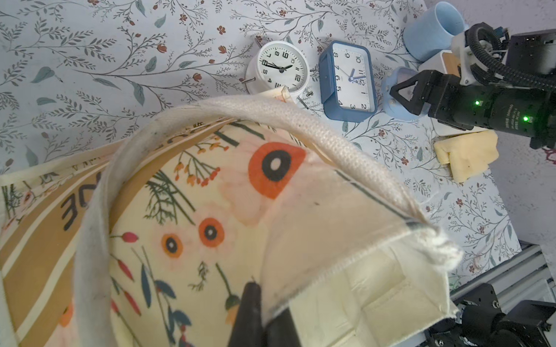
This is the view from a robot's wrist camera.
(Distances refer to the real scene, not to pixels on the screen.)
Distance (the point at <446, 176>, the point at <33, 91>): 76.4 centimetres.
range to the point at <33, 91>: 32.4 centimetres.
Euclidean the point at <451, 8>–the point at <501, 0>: 14.4 centimetres.
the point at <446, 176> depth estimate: 57.6 centimetres.
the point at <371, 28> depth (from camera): 56.8 centimetres.
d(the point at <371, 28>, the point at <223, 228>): 60.2 centimetres.
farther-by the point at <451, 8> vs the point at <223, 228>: 43.6 centimetres.
